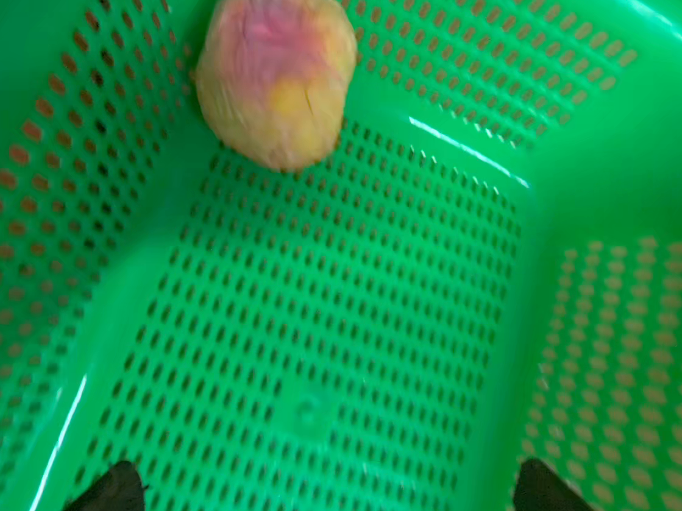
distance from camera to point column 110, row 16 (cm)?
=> 13.2 cm
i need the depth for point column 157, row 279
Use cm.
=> 18.3 cm
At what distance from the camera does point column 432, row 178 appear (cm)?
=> 22.0 cm
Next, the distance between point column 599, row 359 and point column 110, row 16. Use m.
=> 0.231 m
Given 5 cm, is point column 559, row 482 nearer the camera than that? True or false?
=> False
